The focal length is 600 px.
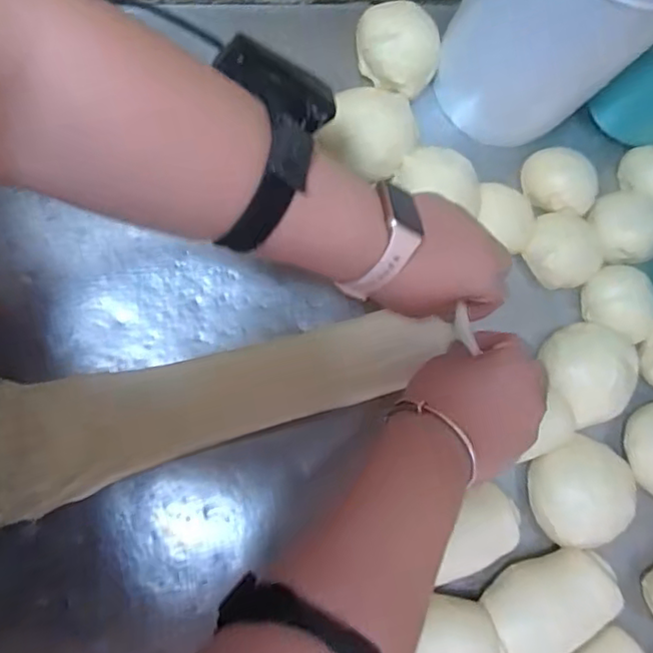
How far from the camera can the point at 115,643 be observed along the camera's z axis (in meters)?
0.44

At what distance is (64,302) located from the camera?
0.46m

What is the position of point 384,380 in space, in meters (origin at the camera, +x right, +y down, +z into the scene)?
(0.042, 0.038, 0.449)

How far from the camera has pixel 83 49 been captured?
0.21 meters

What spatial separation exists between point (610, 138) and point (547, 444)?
27.5 cm

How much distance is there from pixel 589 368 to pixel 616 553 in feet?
0.52

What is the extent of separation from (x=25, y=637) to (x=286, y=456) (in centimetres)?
21.2

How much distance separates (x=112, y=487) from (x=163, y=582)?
0.08 m

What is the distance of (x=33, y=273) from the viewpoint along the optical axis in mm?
462

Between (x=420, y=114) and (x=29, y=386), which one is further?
(x=420, y=114)

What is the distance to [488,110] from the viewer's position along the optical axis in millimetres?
492

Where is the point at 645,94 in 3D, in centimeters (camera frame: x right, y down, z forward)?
(25.4, -18.5, 46.5)

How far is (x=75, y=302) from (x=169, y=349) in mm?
81

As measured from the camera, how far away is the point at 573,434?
1.541 feet

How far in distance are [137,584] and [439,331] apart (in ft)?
0.93

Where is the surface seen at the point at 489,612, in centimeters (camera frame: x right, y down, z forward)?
(11.4, 19.9, 44.5)

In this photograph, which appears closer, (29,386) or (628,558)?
(29,386)

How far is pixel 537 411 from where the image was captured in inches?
14.48

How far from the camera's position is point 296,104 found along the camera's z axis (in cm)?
32.0

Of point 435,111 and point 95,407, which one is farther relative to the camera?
point 435,111

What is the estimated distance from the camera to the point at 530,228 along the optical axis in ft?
1.61
